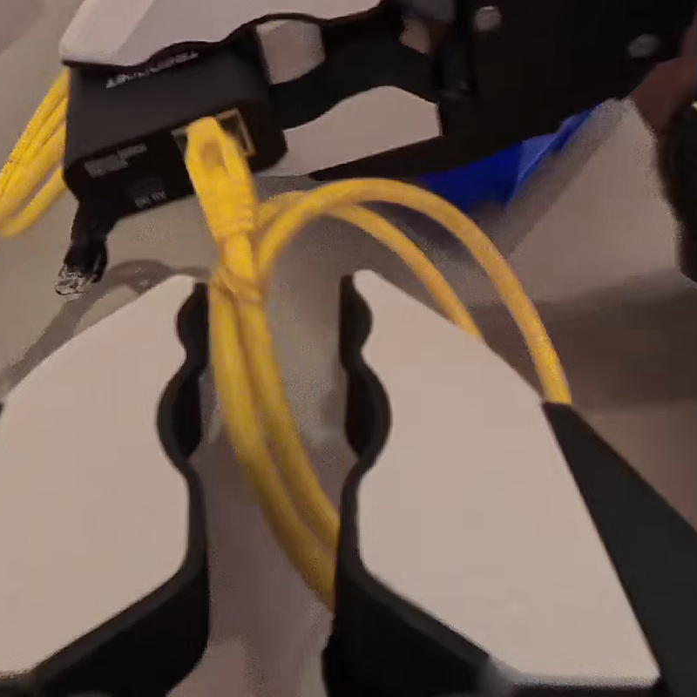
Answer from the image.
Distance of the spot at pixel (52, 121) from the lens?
228 millimeters
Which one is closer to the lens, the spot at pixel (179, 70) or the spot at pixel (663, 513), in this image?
the spot at pixel (663, 513)
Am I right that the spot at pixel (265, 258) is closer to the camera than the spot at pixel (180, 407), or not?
no
